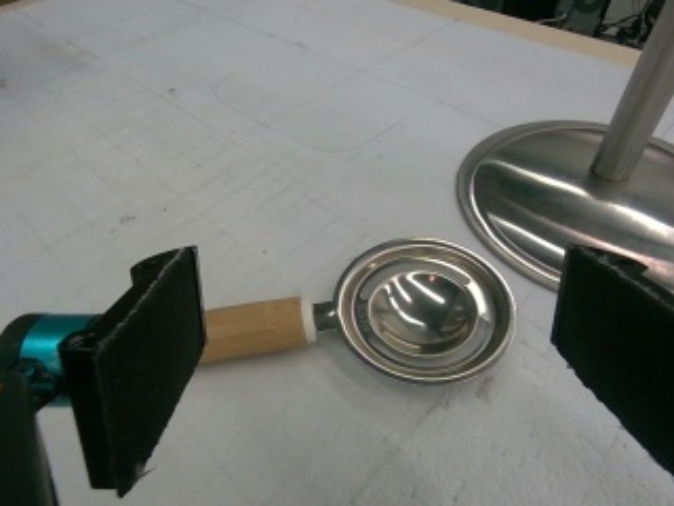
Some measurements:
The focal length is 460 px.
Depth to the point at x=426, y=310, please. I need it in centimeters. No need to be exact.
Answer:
19 cm.
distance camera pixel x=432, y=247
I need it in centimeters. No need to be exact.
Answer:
21 cm.
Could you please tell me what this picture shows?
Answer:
It shows a round metal kitchen utensil with a wooden handle lying on a pale surface between two black gripper fingers, near a round metal base with a pole.
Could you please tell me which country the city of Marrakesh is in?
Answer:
Marrakesh is in Morocco.
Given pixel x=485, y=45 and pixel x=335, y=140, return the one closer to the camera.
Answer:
Pixel x=335, y=140.
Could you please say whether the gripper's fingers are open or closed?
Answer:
The gripper's fingers are open.
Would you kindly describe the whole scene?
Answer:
A shiny metal utensil with a wooden handle rests on a whitish, scuffed surface marked with faint lines. Two black gripper fingers are in the foreground, with a teal part visible on the left. To the right stands a round metal base with an upright pole, and some dark items and cables can be seen in the background.
